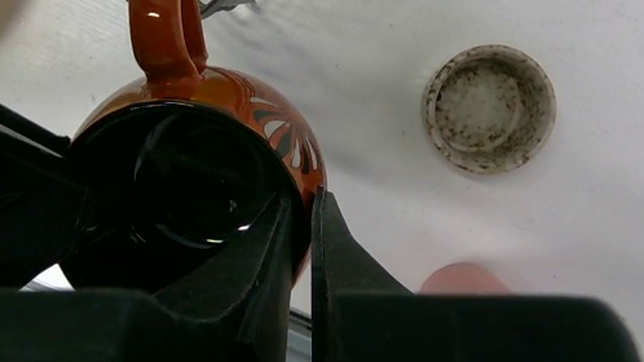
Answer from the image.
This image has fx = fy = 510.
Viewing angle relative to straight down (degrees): 12
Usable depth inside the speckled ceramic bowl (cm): 3.3
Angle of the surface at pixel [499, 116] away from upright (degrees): 88
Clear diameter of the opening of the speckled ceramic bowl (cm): 6.5
